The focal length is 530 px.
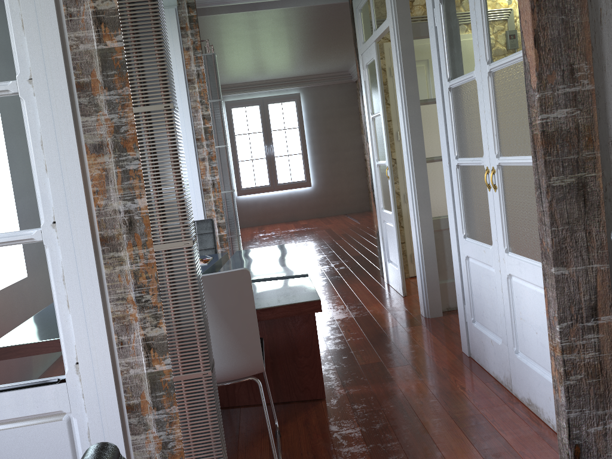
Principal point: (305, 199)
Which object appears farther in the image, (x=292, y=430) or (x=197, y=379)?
(x=292, y=430)

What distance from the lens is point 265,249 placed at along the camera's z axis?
3.92 m

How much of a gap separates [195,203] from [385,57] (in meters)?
2.25

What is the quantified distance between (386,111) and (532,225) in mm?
3014

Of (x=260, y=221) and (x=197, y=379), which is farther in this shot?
(x=260, y=221)

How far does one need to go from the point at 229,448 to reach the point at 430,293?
2.00 metres

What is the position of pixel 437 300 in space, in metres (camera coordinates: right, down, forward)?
(0.98, 0.75, 3.93)

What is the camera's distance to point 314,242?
8137 millimetres

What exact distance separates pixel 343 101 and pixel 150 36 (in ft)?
32.8

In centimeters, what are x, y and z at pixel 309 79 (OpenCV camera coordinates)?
(7, -252, 1108)

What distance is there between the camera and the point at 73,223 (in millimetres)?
1544

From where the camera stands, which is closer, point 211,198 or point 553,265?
point 553,265

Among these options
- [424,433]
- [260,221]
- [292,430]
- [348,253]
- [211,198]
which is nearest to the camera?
[424,433]

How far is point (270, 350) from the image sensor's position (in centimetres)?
283

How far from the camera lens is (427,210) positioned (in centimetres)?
388

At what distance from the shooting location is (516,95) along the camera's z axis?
2.25 metres

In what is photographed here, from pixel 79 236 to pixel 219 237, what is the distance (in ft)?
10.3

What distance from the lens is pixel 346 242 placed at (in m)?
7.71

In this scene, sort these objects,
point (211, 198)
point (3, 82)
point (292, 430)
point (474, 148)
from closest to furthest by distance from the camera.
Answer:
point (3, 82)
point (292, 430)
point (474, 148)
point (211, 198)

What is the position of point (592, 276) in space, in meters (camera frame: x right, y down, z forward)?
(0.87, 0.23, 1.60)

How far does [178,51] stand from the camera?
4.55 meters

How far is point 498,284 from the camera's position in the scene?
8.64 feet

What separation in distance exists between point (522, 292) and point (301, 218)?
9.02 metres
